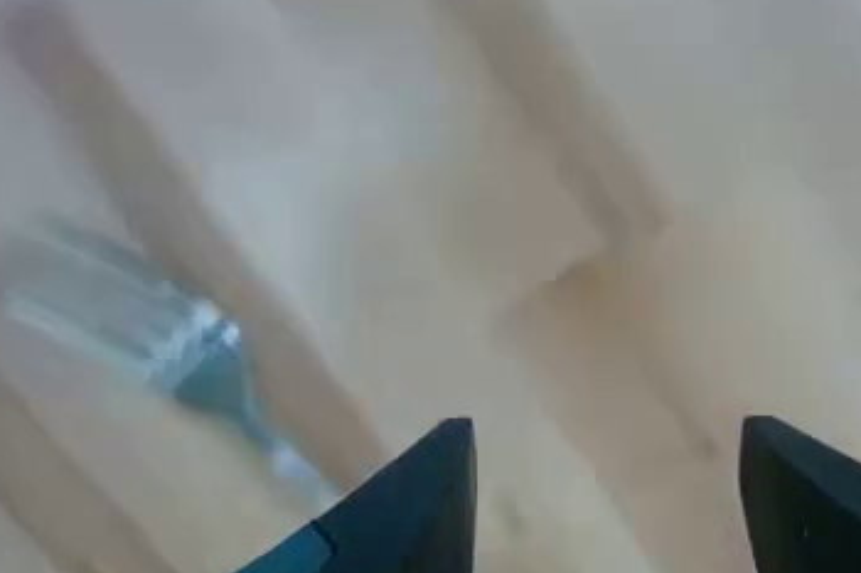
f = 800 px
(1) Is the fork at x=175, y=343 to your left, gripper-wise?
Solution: Yes
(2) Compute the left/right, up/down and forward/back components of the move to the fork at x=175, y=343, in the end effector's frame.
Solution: 11.1 cm to the left, 2.4 cm down, 10.2 cm forward
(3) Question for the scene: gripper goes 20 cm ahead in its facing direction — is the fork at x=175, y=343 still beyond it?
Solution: No
